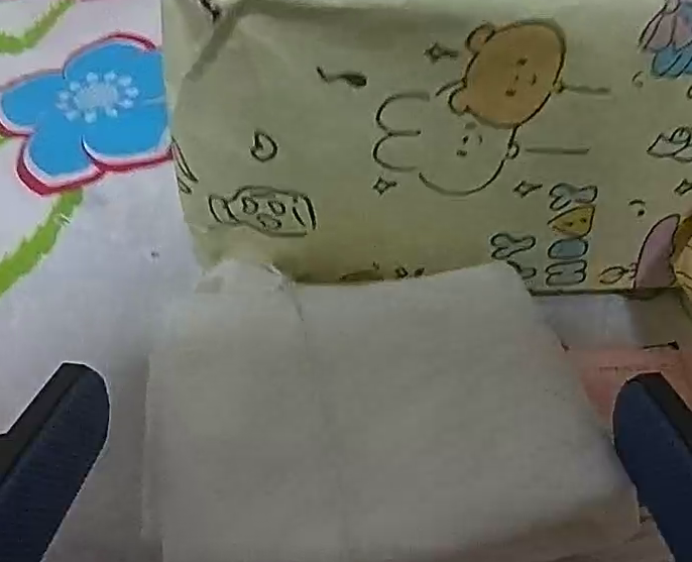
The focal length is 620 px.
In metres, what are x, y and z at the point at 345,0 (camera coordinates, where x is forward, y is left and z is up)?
(0.089, 0.000, 0.043)

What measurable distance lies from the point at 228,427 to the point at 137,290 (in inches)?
2.86

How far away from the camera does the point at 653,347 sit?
0.527ft

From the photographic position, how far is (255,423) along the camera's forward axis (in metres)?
0.109

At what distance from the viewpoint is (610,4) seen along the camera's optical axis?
92 mm

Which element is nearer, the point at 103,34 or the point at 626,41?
the point at 626,41

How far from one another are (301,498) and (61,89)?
0.190 metres

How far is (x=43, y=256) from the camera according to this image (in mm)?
170

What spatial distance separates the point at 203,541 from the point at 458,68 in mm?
92

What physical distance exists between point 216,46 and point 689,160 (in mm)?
106

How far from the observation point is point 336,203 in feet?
0.429

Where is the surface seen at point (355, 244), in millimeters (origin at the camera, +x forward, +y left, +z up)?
(143, -2, 8)

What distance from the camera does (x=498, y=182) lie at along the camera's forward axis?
128 millimetres

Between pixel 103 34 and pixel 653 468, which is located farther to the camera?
pixel 103 34

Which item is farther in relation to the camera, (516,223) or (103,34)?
(103,34)

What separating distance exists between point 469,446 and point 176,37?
88 mm

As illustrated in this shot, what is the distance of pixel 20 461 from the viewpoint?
0.081 m

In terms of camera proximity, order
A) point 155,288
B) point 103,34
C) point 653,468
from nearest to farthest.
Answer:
point 653,468 → point 155,288 → point 103,34

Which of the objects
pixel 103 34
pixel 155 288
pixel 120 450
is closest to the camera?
pixel 120 450

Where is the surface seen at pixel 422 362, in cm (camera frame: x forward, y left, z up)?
(11.8, -1.4, -1.6)

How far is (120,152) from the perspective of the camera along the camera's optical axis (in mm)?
198

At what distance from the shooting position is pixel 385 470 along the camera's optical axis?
104 millimetres

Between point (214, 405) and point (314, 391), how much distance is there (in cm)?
1.8
